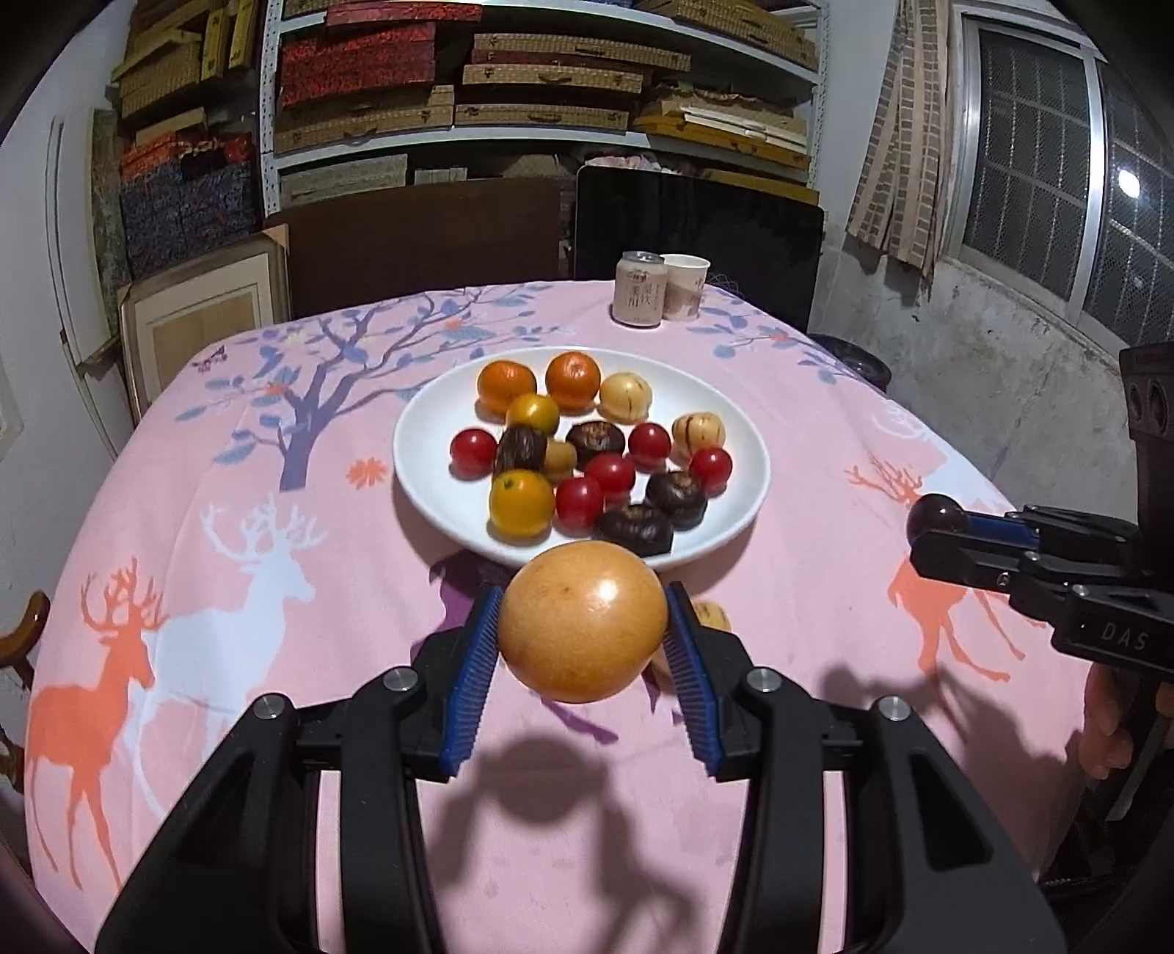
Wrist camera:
Can you tell how far the dark fruit at 679,494 is from the camera? Answer in centimeters. A rough figure will do. Just the number.
26
Before the grasp: does the yellow fruit at 519,494 fit within a 4.6 cm grip aperture? Reply YES or NO.
YES.
How do the white plate and the paper cup compare, which is closer to the camera?
white plate
